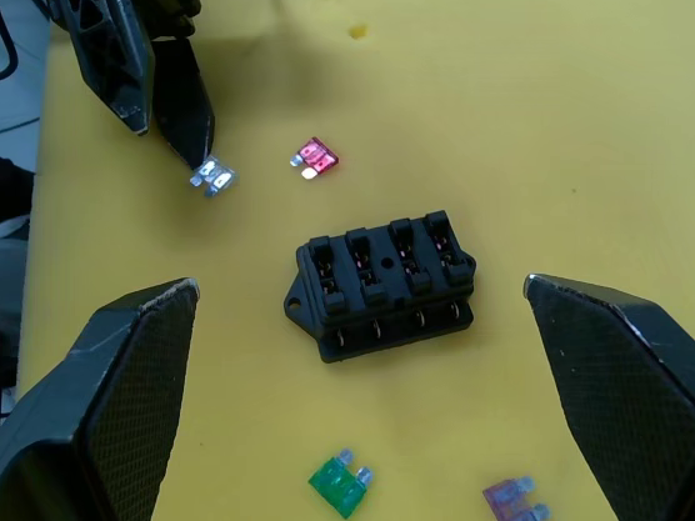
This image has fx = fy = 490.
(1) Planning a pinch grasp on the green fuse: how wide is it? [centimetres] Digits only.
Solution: 1.8
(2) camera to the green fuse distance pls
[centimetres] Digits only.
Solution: 17.3
